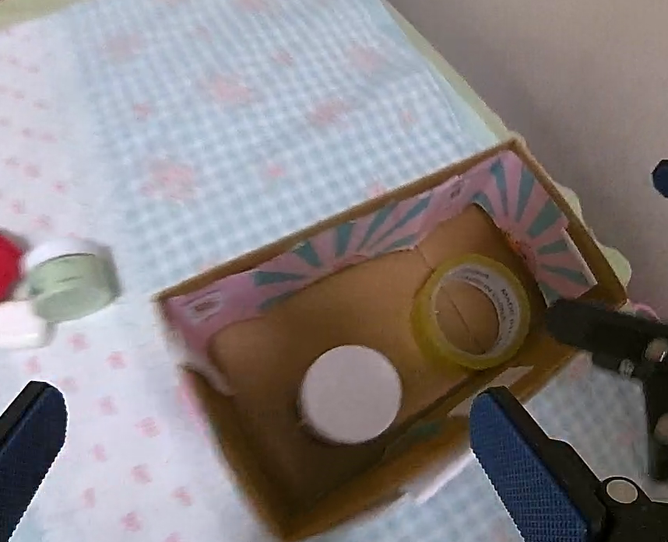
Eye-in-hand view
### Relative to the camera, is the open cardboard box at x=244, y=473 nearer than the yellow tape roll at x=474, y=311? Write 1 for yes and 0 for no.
1

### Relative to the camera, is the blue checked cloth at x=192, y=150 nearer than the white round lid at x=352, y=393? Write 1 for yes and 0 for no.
0

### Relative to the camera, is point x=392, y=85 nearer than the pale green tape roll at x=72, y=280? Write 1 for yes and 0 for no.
0

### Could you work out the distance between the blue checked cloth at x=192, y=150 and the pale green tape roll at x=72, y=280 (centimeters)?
I get 19.3 cm.

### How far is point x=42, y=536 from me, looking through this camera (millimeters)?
It's about 297 mm away.

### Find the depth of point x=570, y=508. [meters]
It's roughly 0.072 m from the lens.

